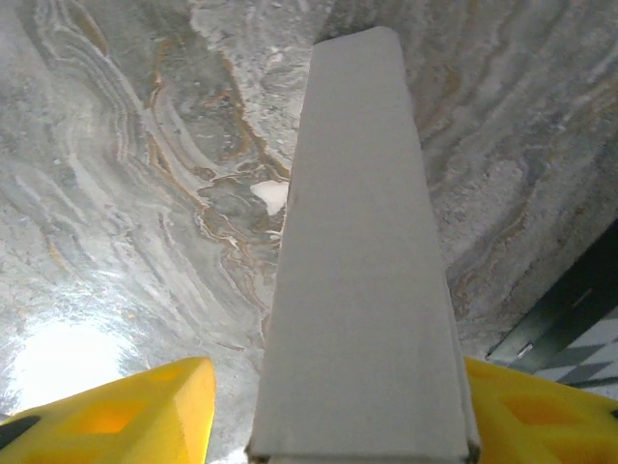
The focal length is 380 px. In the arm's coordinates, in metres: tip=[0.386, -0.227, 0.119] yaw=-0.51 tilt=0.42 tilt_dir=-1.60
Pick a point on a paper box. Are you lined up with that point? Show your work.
Paper box: pixel (359, 290)
Spot straight below the gripper: (270, 146)
Offset right in the image: about 0.008 m
Offset up in the image: about 0.033 m (measured parallel to the ground, though from here the point appears below the landing spot)
Image right, in the arm's axes = (cos(yaw), sin(yaw)) = (cos(-0.51), sin(-0.51)) = (0.873, -0.488)
Image up, in the arm's axes = (-sin(yaw), cos(yaw)) = (0.488, 0.873)
Move = offset right * image right + offset up * image up = 0.008 * (0.873, -0.488) + 0.033 * (0.488, 0.873) = (0.023, 0.025) m
New position = tip + move = (0.386, -0.227) + (0.023, 0.025) = (0.409, -0.202) m
Distance to move = sqrt(0.023^2 + 0.025^2) = 0.034 m
Lined up (within 0.02 m)? 0.034 >= 0.02, so no
